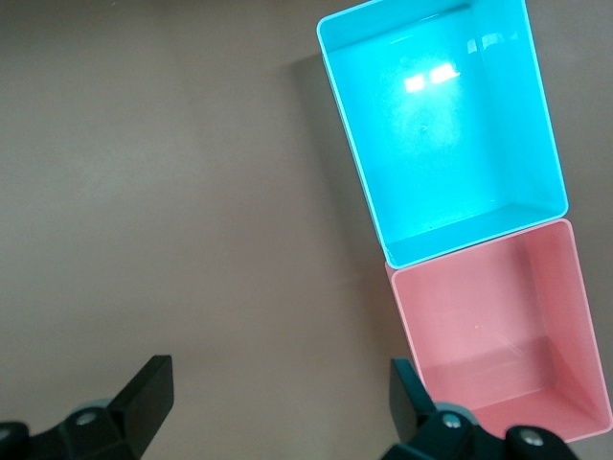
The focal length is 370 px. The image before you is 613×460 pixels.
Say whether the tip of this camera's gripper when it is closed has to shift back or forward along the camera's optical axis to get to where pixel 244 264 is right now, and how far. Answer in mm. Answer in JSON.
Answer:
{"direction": "forward", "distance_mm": 422}

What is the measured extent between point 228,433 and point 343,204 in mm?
437

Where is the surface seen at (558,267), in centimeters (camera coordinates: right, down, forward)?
(35.7, 5.2, 52.5)

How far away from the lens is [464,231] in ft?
1.743

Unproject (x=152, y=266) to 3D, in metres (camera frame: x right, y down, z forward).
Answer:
(-0.248, 0.056, 0.586)

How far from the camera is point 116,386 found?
2.027 ft

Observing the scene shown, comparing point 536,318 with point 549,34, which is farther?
point 536,318

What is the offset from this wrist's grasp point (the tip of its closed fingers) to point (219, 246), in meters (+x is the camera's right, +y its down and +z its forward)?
(-0.129, -0.036, 0.417)

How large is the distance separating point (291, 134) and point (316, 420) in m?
0.474

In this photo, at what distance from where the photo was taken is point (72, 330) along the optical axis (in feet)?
1.977

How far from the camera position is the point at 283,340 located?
606mm

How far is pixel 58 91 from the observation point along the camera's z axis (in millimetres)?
545

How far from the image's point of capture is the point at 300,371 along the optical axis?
614mm

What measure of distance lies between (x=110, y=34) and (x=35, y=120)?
0.564 ft

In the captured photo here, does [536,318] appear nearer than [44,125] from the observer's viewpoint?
No

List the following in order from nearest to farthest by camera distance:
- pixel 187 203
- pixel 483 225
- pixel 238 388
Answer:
pixel 483 225 → pixel 187 203 → pixel 238 388

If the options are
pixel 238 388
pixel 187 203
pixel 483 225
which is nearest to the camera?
pixel 483 225

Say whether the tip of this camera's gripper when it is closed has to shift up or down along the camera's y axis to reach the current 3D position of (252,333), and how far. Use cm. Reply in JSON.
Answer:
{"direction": "down", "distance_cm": 10.6}

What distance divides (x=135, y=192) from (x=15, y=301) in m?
0.273

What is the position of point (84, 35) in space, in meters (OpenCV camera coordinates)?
(-0.325, -0.284, 0.533)

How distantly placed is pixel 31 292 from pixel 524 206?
0.780m

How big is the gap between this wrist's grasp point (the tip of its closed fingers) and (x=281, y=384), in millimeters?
496

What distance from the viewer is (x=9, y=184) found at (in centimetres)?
56.6

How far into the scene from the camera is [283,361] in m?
0.611

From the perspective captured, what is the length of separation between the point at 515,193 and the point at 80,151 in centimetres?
66.5

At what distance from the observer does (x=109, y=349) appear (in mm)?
608
